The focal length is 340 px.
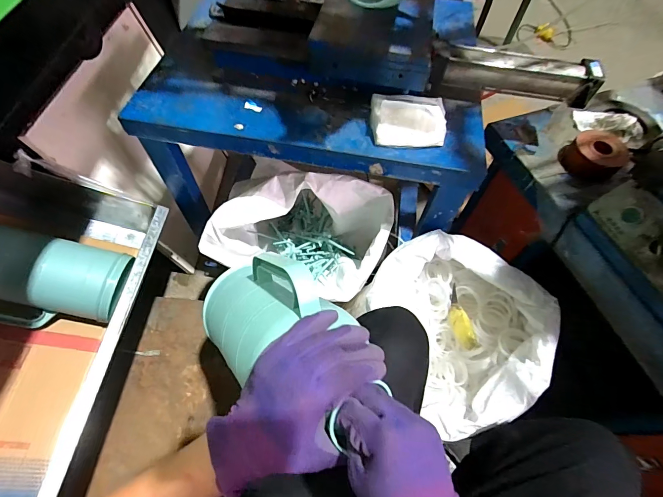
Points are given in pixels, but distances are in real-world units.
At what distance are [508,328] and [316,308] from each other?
0.52 metres

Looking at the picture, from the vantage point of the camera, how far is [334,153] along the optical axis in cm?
58.9

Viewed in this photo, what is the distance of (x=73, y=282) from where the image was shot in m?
0.69

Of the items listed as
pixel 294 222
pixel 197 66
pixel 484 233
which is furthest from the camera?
pixel 294 222

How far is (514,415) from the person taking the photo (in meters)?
0.56

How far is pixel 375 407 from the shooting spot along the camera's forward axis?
287 millimetres

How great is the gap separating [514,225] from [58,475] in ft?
3.15

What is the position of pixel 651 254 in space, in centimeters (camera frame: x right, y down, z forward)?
(49.6, 1.0, 52.6)

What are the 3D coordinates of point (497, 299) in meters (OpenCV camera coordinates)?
(0.362, 0.111, 0.741)

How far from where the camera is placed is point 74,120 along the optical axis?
2.527 ft

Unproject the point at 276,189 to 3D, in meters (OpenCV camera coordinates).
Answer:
(-0.119, -0.127, 0.738)

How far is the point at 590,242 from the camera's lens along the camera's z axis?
1.965 ft

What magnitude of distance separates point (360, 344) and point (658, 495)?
0.76 metres

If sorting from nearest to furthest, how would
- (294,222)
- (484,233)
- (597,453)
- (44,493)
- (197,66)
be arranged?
(597,453)
(44,493)
(197,66)
(484,233)
(294,222)

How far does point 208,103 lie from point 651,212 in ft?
2.47

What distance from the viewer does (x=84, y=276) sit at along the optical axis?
0.70 m

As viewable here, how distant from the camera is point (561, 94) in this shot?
592 mm

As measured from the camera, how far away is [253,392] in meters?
0.30

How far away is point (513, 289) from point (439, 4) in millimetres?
743

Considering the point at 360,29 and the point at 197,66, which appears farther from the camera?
the point at 197,66

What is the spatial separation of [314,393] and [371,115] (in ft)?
1.59

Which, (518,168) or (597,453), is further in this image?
(518,168)

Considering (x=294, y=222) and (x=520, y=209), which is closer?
(x=520, y=209)
